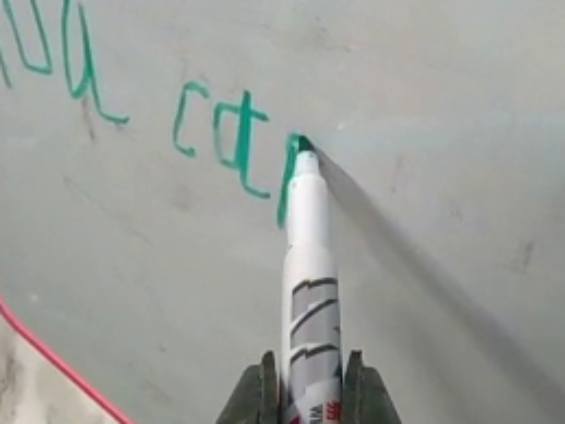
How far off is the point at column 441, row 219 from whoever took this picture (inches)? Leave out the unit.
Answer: 6.6
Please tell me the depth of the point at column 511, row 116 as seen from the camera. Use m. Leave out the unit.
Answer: 0.145
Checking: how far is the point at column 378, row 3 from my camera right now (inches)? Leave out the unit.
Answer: 6.1
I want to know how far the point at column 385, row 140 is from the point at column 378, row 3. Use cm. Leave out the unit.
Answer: 2.8
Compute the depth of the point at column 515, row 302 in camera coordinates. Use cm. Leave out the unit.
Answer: 16.5
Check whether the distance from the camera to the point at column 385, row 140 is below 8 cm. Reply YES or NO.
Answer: NO.
